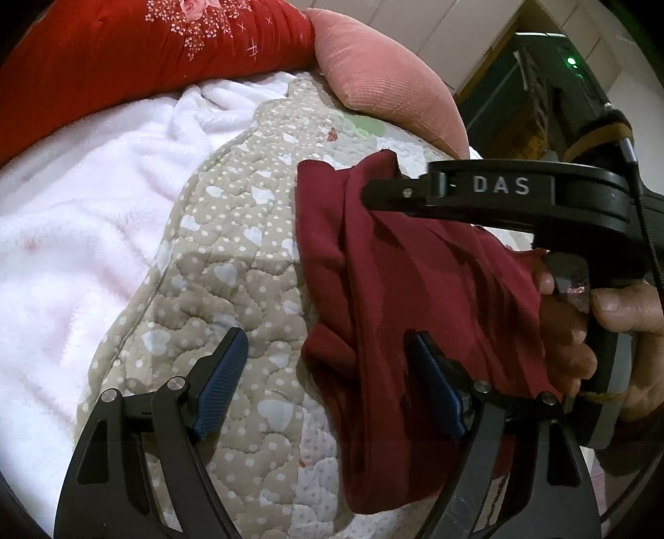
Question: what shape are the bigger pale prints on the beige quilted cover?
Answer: hearts

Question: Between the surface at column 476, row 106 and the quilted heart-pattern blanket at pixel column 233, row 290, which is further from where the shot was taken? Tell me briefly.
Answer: Looks like the surface at column 476, row 106.

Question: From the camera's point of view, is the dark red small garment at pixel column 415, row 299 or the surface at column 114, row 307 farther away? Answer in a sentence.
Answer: The dark red small garment at pixel column 415, row 299 is the farther one.

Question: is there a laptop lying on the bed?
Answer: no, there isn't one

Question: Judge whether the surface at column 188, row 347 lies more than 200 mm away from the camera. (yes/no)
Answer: no

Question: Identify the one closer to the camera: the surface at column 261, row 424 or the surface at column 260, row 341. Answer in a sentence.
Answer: The surface at column 261, row 424 is closest.

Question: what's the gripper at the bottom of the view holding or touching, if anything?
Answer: looks like dark red fabric

